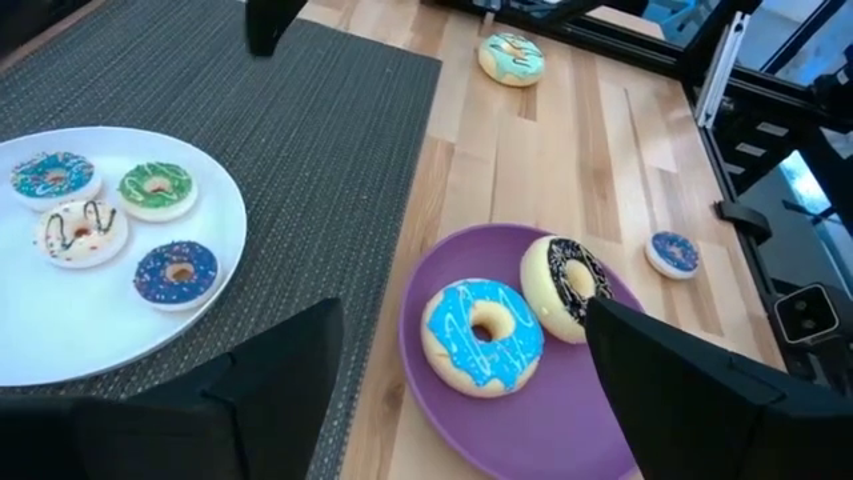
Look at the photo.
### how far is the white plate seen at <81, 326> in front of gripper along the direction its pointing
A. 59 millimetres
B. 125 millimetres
B. 125 millimetres

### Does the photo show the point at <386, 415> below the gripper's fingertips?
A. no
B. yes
B. yes

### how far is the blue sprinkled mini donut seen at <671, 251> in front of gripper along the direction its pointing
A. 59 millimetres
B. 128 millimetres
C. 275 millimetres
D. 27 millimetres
C. 275 millimetres

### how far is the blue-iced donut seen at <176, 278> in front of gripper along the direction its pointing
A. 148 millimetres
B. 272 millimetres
A. 148 millimetres

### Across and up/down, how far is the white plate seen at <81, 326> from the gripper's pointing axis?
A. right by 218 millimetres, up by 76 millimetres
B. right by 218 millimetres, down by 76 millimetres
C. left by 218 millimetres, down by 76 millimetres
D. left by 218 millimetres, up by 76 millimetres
C. left by 218 millimetres, down by 76 millimetres

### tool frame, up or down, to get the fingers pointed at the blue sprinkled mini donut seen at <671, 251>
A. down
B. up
A. down

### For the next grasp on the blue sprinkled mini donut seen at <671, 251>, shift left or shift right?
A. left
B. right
B. right

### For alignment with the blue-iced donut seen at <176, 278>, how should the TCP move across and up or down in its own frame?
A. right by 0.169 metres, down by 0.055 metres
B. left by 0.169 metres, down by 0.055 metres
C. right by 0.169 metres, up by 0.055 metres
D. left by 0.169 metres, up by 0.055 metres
B. left by 0.169 metres, down by 0.055 metres

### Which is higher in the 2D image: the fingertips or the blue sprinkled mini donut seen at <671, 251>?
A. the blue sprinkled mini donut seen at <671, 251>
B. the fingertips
A. the blue sprinkled mini donut seen at <671, 251>

